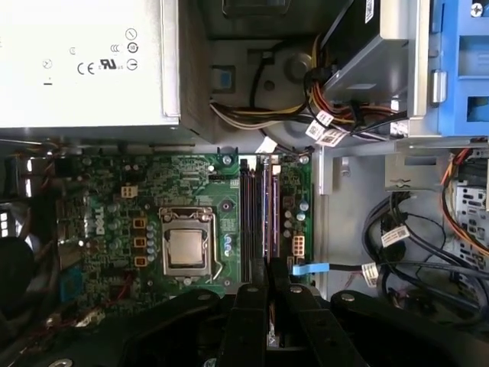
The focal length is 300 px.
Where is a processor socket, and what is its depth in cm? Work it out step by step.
Position in the image: (189, 241)
Edges: (188, 207), (192, 276)
Span in the image = sqrt((192 - 188)^2 + (276 - 207)^2) = 69 px
Actual span ≈ 6.6 cm
Depth = focal length * actual span / span in the image = 300 * 6.6 / 69 = 28.7 cm
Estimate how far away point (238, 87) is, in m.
0.287
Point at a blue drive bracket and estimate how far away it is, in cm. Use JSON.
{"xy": [462, 112], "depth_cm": 12.9}
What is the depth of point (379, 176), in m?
0.302
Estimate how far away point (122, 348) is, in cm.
8.0
